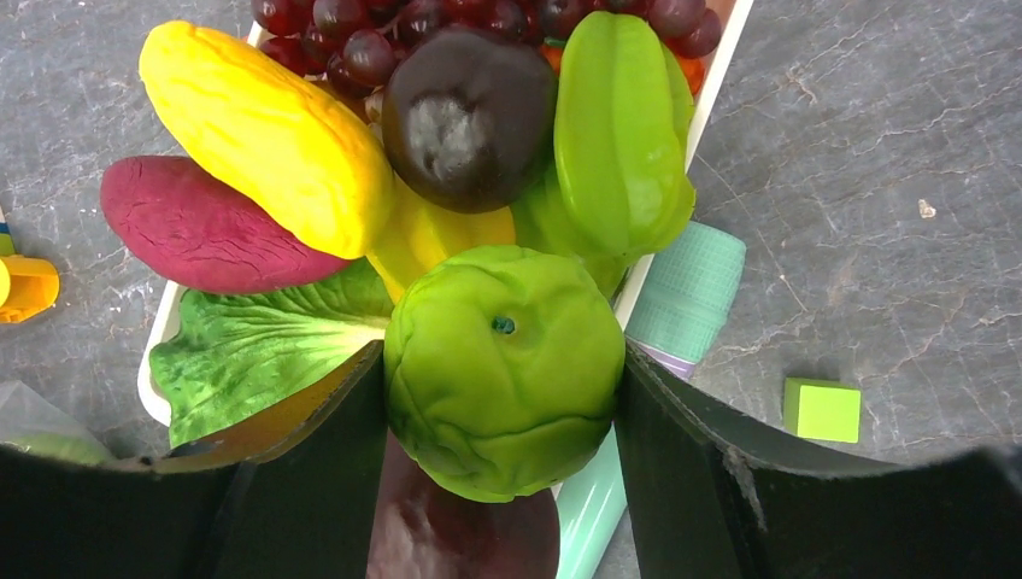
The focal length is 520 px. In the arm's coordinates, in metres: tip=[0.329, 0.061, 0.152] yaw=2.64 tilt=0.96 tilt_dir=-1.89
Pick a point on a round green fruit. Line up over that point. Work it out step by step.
Round green fruit: pixel (505, 338)
Where the gripper would land: (502, 349)
Error right in the picture: about 0.009 m
Error up in the picture: about 0.005 m
Picture right, in the arm's axes = (cos(yaw), sin(yaw)) = (cos(2.64), sin(2.64)) = (-0.877, 0.481)
Picture up, in the arm's axes = (-sin(yaw), cos(yaw)) = (-0.481, -0.877)
Move = error right * picture right + error up * picture up = 0.009 * (-0.877, 0.481) + 0.005 * (-0.481, -0.877) = (-0.010, 0.000) m
Target = tip + move = (0.329, 0.061) + (-0.010, 0.000) = (0.319, 0.061) m
Distance to move = sqrt((-0.010)^2 + 0.000^2) = 0.010 m
Already lined up (within 0.02 m)? 0.010 < 0.02, so yes
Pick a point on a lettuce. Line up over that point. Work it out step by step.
Lettuce: pixel (257, 344)
Where the gripper would land: (502, 349)
Error right in the picture: about -0.118 m
Error up in the picture: about -0.002 m
Picture right, in the arm's axes = (cos(yaw), sin(yaw)) = (cos(2.64), sin(2.64)) = (-0.877, 0.481)
Picture up, in the arm's axes = (-sin(yaw), cos(yaw)) = (-0.481, -0.877)
Move = error right * picture right + error up * picture up = -0.118 * (-0.877, 0.481) + (-0.002) * (-0.481, -0.877) = (0.104, -0.055) m
Target = tip + move = (0.329, 0.061) + (0.104, -0.055) = (0.433, 0.006) m
Distance to move = sqrt(0.104^2 + (-0.055)^2) = 0.118 m
Already lined up (within 0.02 m)? 0.118 >= 0.02, so no
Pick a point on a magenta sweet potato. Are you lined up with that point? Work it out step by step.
Magenta sweet potato: pixel (200, 234)
Where the gripper would land: (502, 349)
Error right in the picture: about -0.125 m
Error up in the picture: about 0.041 m
Picture right, in the arm's axes = (cos(yaw), sin(yaw)) = (cos(2.64), sin(2.64)) = (-0.877, 0.481)
Picture up, in the arm's axes = (-sin(yaw), cos(yaw)) = (-0.481, -0.877)
Move = error right * picture right + error up * picture up = -0.125 * (-0.877, 0.481) + 0.041 * (-0.481, -0.877) = (0.090, -0.096) m
Target = tip + move = (0.329, 0.061) + (0.090, -0.096) = (0.419, -0.035) m
Distance to move = sqrt(0.090^2 + (-0.096)^2) = 0.132 m
Lined up (within 0.02 m)? 0.132 >= 0.02, so no
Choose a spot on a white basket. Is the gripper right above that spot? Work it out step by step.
White basket: pixel (164, 316)
Where the gripper would land: (502, 349)
Error right in the picture: about -0.187 m
Error up in the picture: about 0.009 m
Picture right, in the arm's axes = (cos(yaw), sin(yaw)) = (cos(2.64), sin(2.64)) = (-0.877, 0.481)
Picture up, in the arm's axes = (-sin(yaw), cos(yaw)) = (-0.481, -0.877)
Move = error right * picture right + error up * picture up = -0.187 * (-0.877, 0.481) + 0.009 * (-0.481, -0.877) = (0.160, -0.098) m
Target = tip + move = (0.329, 0.061) + (0.160, -0.098) = (0.489, -0.037) m
Distance to move = sqrt(0.160^2 + (-0.098)^2) = 0.188 m
Lined up (within 0.02 m)? 0.188 >= 0.02, so no
